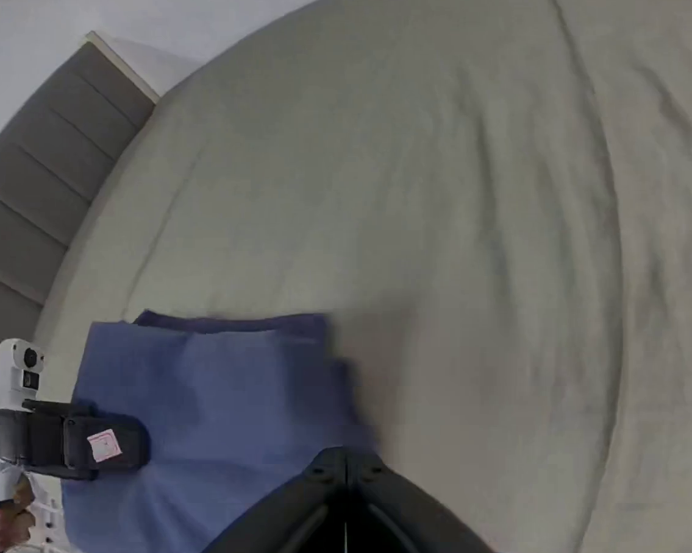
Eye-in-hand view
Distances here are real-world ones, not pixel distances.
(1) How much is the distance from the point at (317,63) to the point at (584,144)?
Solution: 402 mm
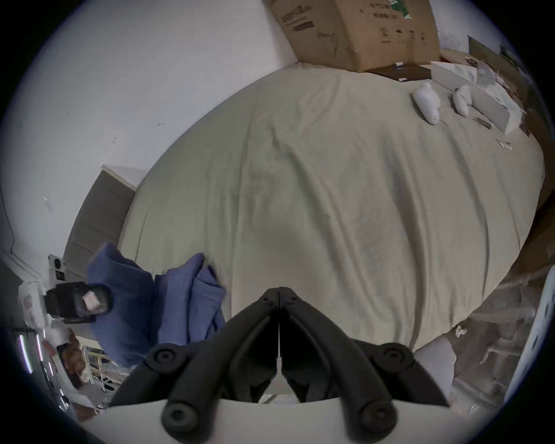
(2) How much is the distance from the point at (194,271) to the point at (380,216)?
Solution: 271 mm
